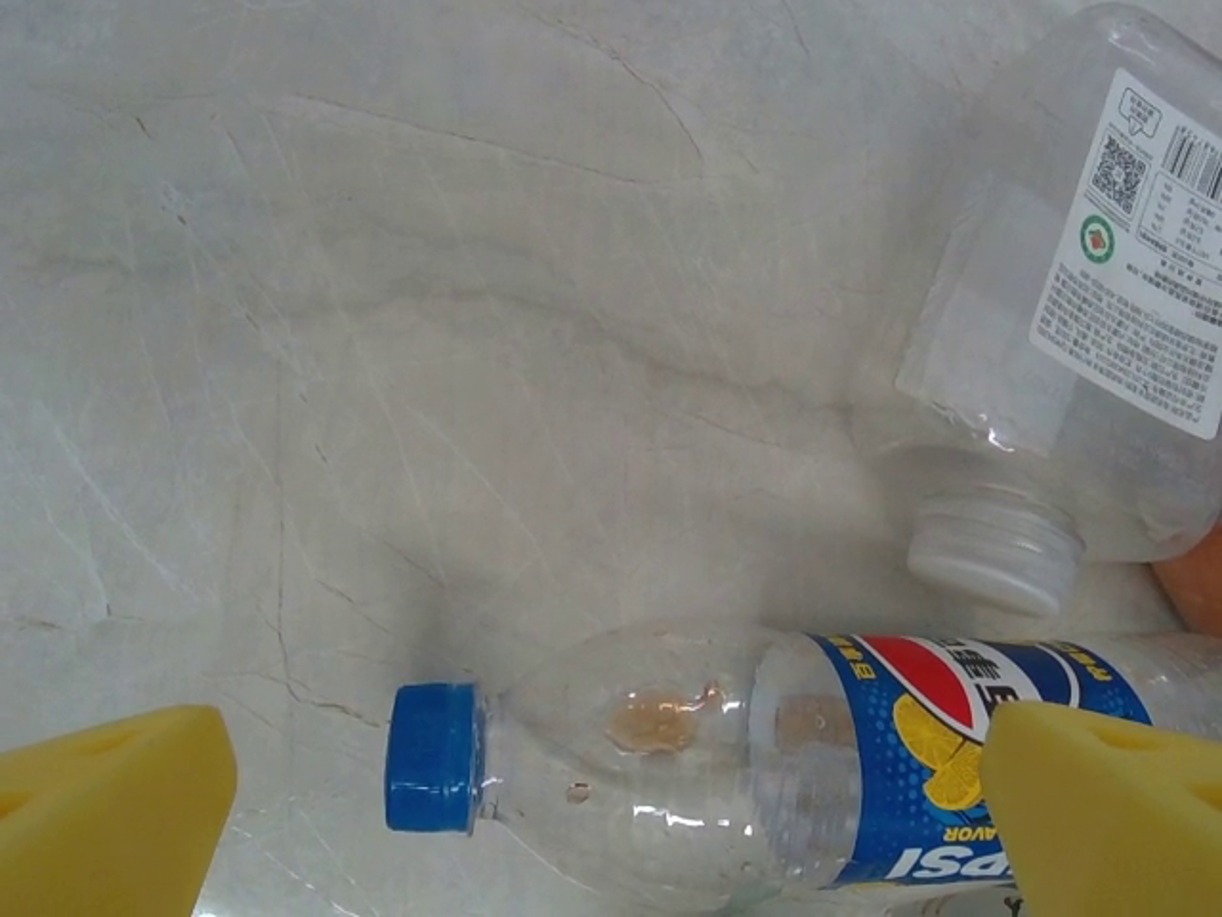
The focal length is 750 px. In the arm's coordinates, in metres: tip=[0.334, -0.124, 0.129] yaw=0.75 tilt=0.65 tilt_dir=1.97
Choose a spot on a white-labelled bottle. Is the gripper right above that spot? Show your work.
White-labelled bottle: at (1089, 325)
Where the gripper would land: (497, 656)
Error right in the picture: about 0.141 m
Error up in the picture: about 0.083 m
Picture right, in the arm's axes = (cos(yaw), sin(yaw)) = (cos(0.75), sin(0.75)) = (0.732, 0.682)
Picture up, in the arm's axes = (-sin(yaw), cos(yaw)) = (-0.682, 0.732)
Move = error right * picture right + error up * picture up = 0.141 * (0.732, 0.682) + 0.083 * (-0.682, 0.732) = (0.047, 0.157) m
New position = tip + move = (0.334, -0.124) + (0.047, 0.157) = (0.381, 0.033) m
Length of the move = sqrt(0.047^2 + 0.157^2) = 0.164 m
Lined up (within 0.02 m)? 0.164 >= 0.02, so no
